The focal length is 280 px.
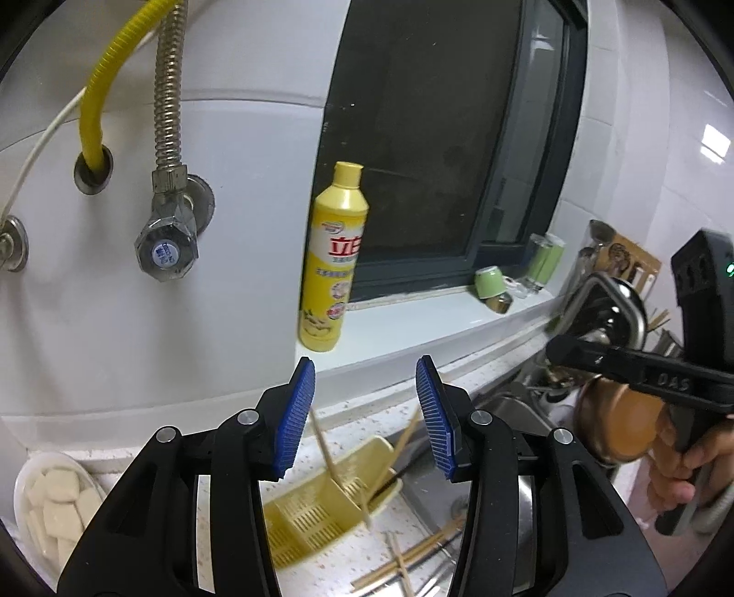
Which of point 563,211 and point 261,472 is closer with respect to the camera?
point 261,472

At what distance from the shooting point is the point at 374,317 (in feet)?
1.580

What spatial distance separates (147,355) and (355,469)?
0.260 m

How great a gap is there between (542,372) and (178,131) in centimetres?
71.8

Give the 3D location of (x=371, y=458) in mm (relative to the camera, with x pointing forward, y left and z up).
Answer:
(284, -11, -181)

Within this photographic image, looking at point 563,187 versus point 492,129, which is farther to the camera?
point 563,187

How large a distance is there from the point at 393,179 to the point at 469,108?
0.201 metres

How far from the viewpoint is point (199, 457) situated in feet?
0.214

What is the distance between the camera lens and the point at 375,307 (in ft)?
1.656

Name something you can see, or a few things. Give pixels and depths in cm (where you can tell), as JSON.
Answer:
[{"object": "yellow hose", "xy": [99, 92]}, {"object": "valve", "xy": [168, 246], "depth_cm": 10.6}]

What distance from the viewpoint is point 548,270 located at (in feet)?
2.188

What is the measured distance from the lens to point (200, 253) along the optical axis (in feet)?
0.650

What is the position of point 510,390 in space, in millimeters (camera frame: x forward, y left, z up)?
(548, -335, -206)

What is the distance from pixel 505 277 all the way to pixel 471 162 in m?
0.312

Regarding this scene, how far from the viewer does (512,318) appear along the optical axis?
2.018ft

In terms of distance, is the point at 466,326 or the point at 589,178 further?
the point at 589,178

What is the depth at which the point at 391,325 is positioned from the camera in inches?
18.62

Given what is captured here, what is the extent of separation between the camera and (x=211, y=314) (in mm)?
232
